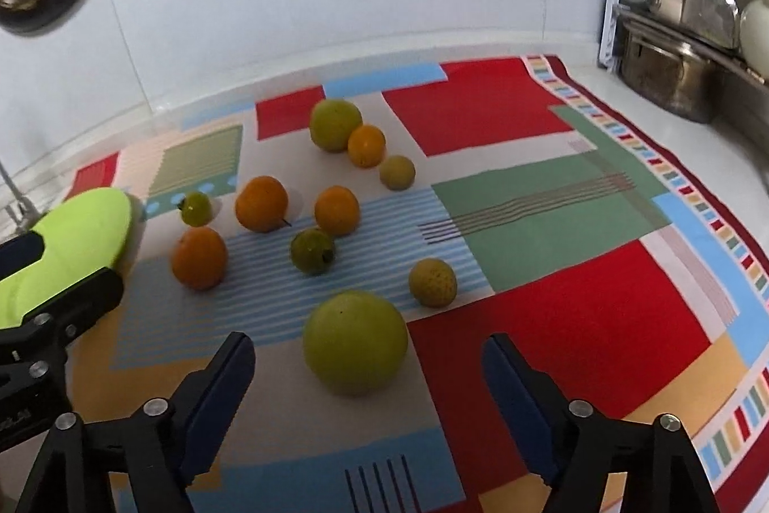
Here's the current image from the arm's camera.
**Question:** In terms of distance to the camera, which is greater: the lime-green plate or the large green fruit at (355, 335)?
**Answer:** The lime-green plate

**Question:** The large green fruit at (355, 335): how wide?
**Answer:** Roughly 4.8 centimeters

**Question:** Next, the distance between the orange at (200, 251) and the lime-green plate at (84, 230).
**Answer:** Roughly 21.2 centimeters

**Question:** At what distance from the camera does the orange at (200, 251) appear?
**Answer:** Roughly 20.5 centimeters

